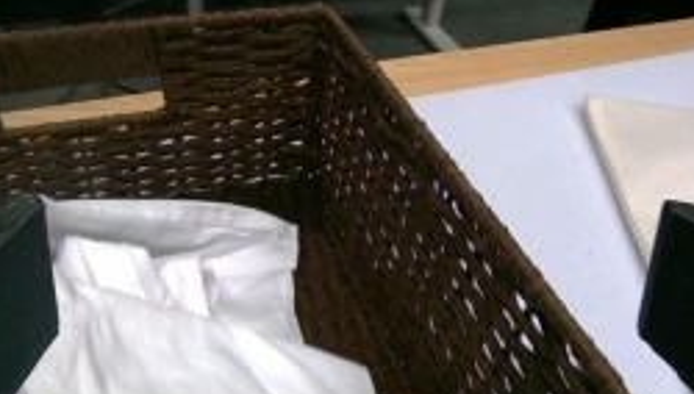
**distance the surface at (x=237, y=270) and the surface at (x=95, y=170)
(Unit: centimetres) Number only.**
9.3

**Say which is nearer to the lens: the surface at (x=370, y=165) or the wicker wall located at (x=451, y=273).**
wicker wall located at (x=451, y=273)

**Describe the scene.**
A dark brown woven basket with a handle opening holds crumpled white fabric. It sits on a white surface beside a wooden edge, with a folded cream cloth to the right. Dark gripper fingers show at the left and right edges of the view.

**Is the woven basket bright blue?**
No, it's dark brown.

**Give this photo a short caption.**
White cloth in a woven basket

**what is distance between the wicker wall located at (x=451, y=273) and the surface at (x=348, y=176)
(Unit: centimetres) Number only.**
9.5

